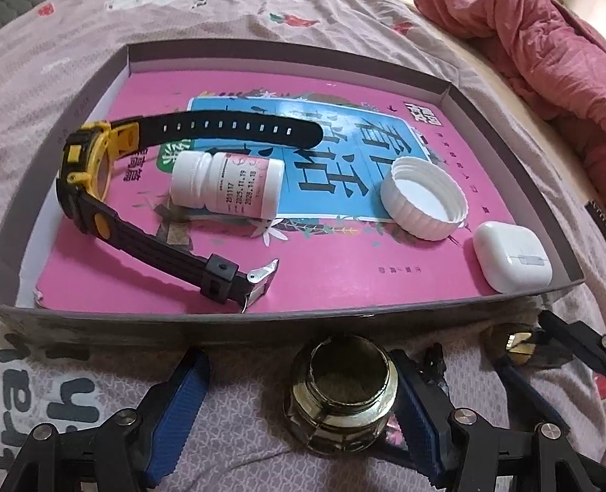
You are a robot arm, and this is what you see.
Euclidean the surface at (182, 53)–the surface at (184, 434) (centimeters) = 25.8
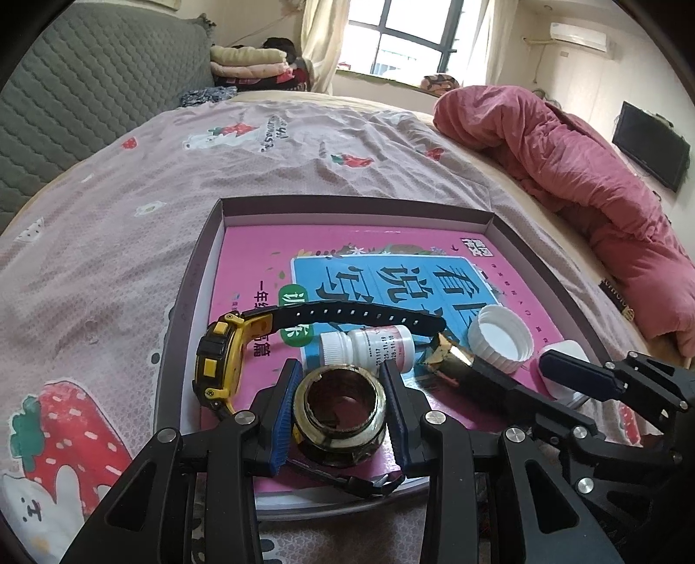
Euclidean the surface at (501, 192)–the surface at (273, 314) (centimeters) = 45.9
